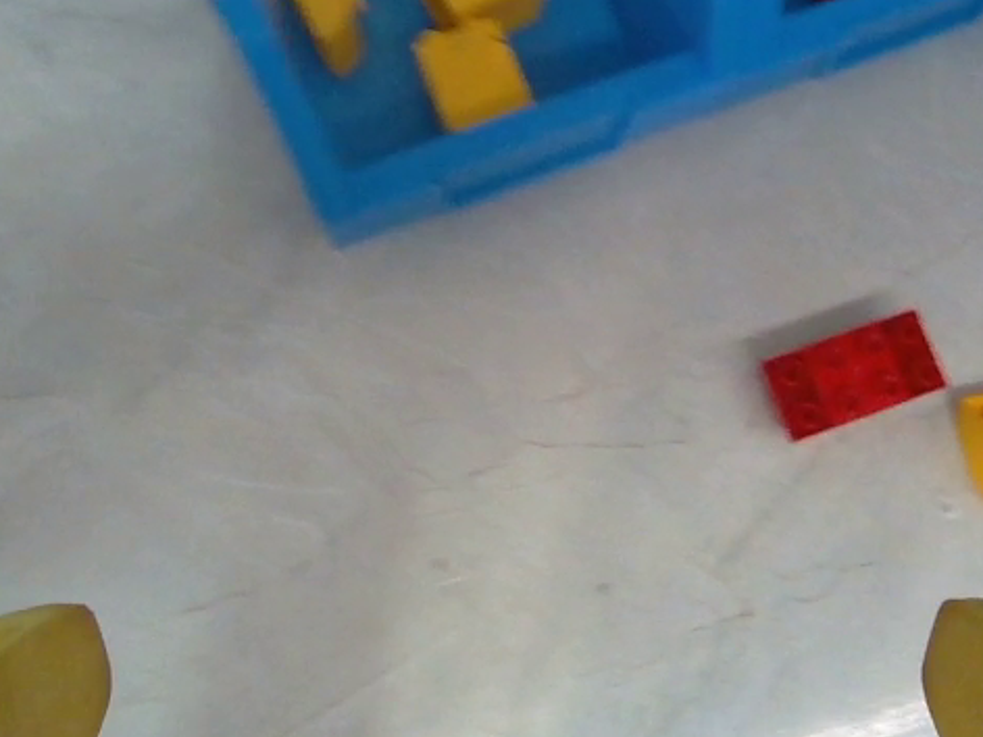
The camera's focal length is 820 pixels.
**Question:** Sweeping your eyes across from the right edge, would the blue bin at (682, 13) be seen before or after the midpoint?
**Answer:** Before.

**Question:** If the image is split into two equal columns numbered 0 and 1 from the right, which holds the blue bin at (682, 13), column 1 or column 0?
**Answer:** Column 0.

